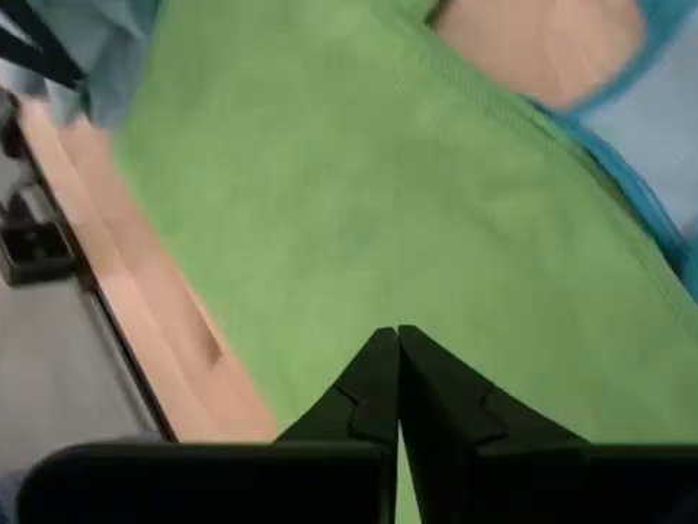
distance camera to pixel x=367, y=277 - 0.217 m
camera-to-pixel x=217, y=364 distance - 0.294 m
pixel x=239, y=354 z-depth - 0.280 m
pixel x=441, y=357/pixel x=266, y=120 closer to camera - Pixel x=441, y=357
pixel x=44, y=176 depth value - 0.413 m
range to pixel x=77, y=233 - 0.386 m
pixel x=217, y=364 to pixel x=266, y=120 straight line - 0.152 m
